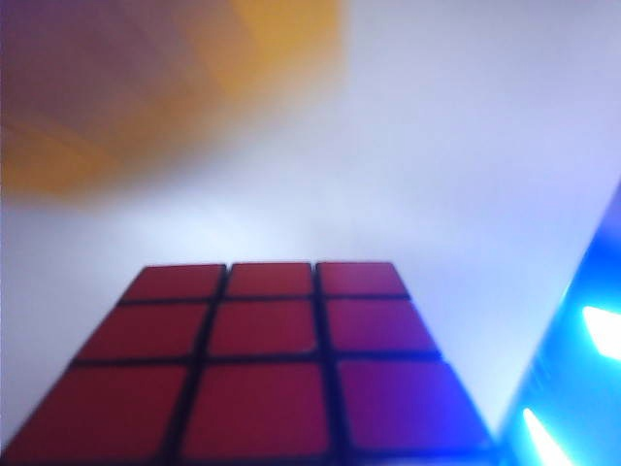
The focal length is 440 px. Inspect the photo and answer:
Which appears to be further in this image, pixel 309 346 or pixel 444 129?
pixel 444 129

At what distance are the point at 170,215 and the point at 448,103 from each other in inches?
5.89

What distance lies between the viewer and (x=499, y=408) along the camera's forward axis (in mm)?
226

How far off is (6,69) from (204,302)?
0.692ft

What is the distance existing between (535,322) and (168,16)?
235 mm

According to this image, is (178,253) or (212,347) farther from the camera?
(178,253)

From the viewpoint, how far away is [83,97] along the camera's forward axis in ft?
0.72

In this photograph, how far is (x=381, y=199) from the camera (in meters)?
0.22

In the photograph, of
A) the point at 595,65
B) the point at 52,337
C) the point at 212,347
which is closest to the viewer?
the point at 212,347

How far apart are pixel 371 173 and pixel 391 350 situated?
15.5 cm

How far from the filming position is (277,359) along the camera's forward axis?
0.235ft

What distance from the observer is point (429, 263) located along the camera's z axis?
223 mm

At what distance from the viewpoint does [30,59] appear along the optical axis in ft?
0.72

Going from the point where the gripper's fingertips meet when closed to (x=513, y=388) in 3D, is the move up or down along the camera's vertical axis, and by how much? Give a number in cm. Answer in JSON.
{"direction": "down", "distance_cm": 4.1}

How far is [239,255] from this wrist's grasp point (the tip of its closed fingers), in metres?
0.14

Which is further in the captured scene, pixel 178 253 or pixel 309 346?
pixel 178 253

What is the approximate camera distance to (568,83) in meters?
0.21

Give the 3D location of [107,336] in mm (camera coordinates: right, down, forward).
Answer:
(-36, 17, 75)

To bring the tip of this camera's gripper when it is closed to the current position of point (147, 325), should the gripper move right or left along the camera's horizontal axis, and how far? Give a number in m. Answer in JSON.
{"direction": "left", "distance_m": 0.021}

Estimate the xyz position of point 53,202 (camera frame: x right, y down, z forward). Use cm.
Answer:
(-13.6, -1.6, 22.7)

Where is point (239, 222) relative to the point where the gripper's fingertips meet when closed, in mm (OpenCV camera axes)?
(-31, -44, 130)

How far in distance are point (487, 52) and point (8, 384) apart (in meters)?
0.30

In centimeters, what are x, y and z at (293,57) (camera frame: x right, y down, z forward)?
(-1.2, -8.6, 21.5)

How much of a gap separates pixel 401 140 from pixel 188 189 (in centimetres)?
11.0

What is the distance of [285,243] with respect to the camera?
225 mm

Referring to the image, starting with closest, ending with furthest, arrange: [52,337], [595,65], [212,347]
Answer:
1. [212,347]
2. [595,65]
3. [52,337]

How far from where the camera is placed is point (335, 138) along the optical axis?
0.718 ft
